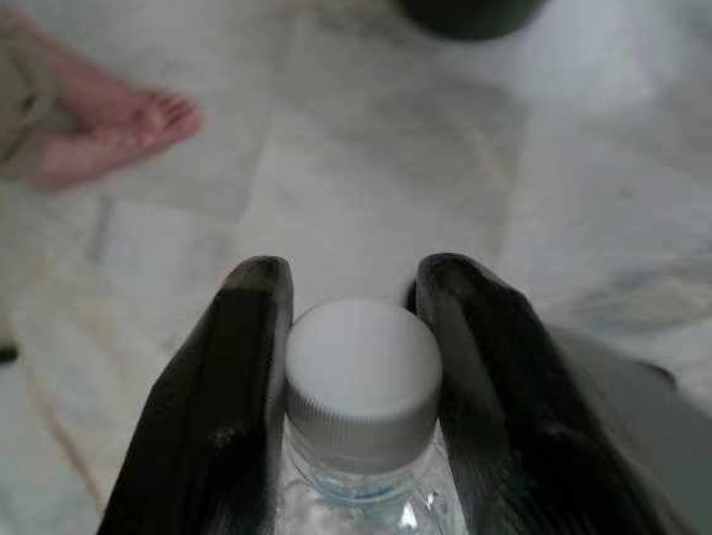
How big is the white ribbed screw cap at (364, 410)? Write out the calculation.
Actual size ≈ 2.9 cm
Edge pixels: (364, 299), (364, 474)
Size in pixels = 474 − 299 = 175 px
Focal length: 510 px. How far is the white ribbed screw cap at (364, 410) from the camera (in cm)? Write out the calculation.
Distance = focal length × actual size ÷ size in pixels = 510 × 2.9 ÷ 175 = 8.5 cm
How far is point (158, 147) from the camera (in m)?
0.69
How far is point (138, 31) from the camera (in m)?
0.79
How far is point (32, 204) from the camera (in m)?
0.74
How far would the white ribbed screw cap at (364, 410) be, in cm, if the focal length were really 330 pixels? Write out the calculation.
Distance = focal length × actual size ÷ size in pixels = 330 × 2.9 ÷ 175 = 5.5 cm
